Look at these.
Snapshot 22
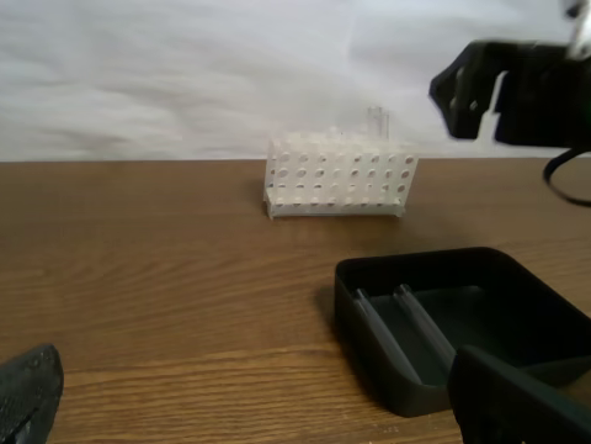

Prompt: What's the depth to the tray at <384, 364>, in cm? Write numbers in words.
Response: twenty-eight centimetres

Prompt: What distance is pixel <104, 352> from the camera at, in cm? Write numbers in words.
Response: twenty-nine centimetres

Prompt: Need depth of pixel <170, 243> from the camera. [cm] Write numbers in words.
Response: forty-two centimetres

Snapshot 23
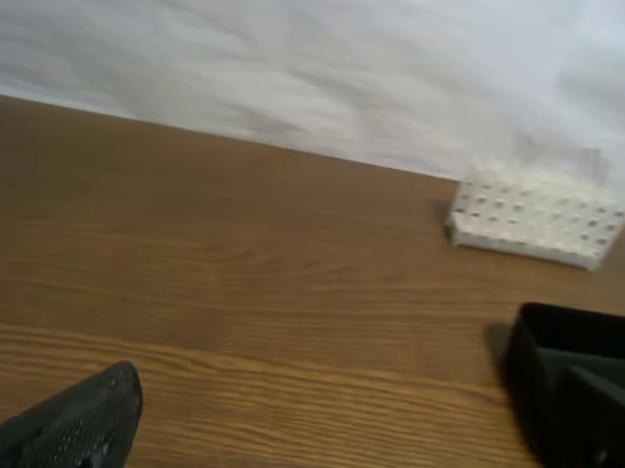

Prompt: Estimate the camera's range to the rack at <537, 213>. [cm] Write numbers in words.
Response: forty-five centimetres

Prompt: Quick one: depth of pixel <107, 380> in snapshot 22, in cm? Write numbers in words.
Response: twenty-seven centimetres

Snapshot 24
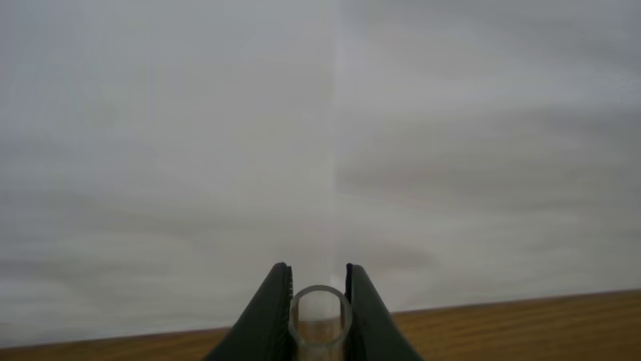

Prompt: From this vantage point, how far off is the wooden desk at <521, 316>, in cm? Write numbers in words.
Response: thirty-six centimetres

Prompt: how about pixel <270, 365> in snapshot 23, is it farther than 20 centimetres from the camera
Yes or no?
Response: yes

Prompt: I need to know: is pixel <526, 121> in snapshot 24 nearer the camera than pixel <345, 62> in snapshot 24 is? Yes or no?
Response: no

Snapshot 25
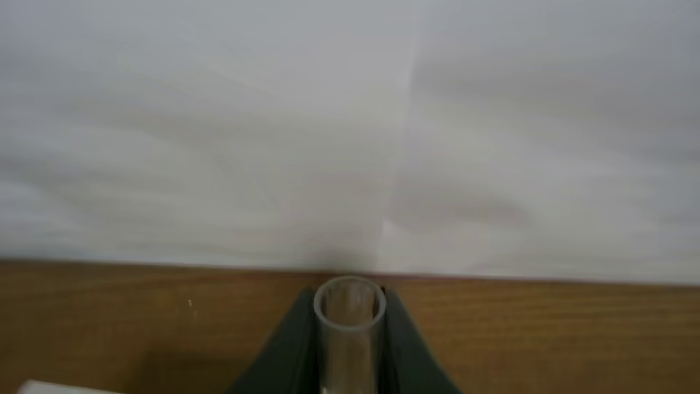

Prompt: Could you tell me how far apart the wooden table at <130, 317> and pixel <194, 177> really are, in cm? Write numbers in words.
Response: twelve centimetres

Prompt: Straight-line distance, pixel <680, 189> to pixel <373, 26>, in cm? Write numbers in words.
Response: twenty-five centimetres

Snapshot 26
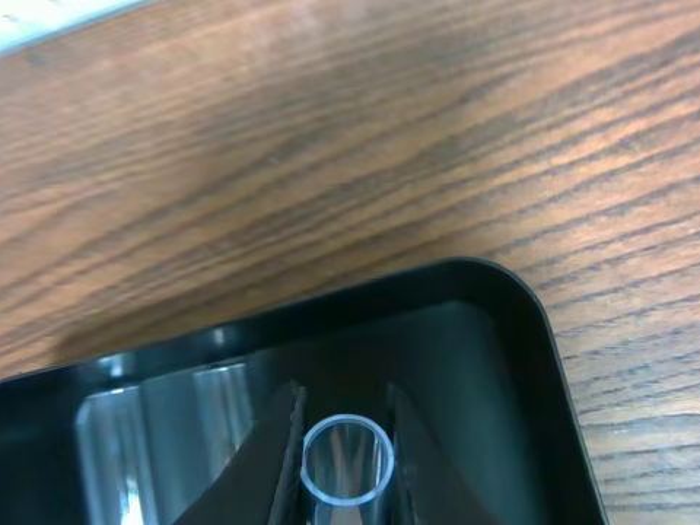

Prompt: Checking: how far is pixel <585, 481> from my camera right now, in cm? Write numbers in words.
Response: twelve centimetres

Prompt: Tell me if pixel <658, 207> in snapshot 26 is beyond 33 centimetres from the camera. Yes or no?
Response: no

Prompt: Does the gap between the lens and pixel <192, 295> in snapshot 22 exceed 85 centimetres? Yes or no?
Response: no

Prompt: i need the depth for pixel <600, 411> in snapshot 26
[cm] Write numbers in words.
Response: sixteen centimetres

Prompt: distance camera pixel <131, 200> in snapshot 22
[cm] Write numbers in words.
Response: forty-nine centimetres

